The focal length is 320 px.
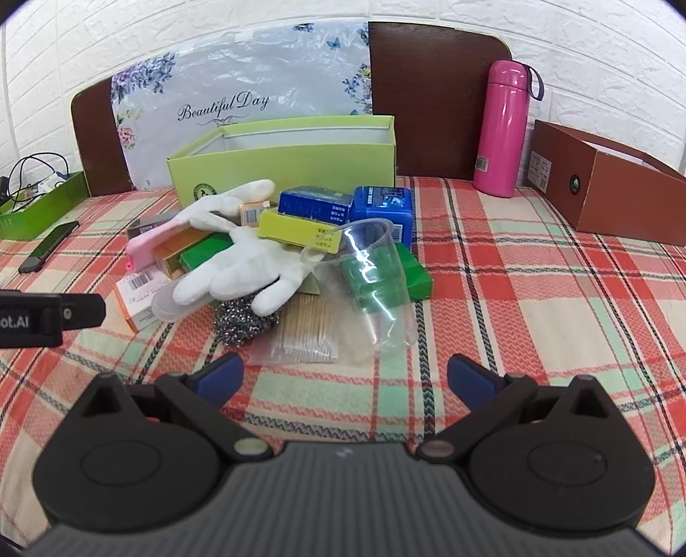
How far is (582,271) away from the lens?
0.273 metres

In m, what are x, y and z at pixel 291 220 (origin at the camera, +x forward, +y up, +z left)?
(0.244, 0.046, 0.041)

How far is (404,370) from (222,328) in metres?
0.127

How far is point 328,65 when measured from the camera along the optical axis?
1.272ft

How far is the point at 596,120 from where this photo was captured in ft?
1.226

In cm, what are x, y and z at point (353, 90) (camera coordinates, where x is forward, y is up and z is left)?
(40.8, 27.6, -1.3)

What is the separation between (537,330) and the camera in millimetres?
225

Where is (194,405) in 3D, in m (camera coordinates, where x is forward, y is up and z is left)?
(0.069, -0.031, 0.037)

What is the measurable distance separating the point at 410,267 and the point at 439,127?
285 millimetres

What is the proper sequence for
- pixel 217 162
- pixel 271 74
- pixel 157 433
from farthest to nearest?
1. pixel 271 74
2. pixel 217 162
3. pixel 157 433

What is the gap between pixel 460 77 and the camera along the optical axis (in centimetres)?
37.4

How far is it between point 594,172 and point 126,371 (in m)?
0.509

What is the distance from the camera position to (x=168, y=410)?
7.2 centimetres

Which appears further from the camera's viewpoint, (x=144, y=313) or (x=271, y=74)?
(x=271, y=74)

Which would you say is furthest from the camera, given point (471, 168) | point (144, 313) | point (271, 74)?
point (471, 168)

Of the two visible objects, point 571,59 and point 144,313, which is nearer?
point 144,313

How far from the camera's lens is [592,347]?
20.1cm

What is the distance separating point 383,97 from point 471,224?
0.231 meters

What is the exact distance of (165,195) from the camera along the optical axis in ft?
1.561

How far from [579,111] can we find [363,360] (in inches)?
21.32

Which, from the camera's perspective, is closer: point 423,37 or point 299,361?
point 299,361

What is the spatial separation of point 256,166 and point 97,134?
0.477m

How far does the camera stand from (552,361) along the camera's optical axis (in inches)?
7.85
